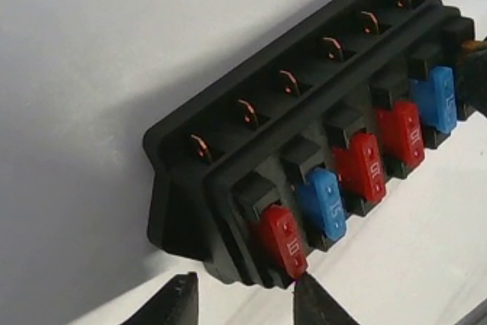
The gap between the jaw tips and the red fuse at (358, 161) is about 5 cm.
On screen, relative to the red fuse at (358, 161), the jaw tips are lower.
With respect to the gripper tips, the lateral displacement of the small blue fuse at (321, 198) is 2 cm to the right.
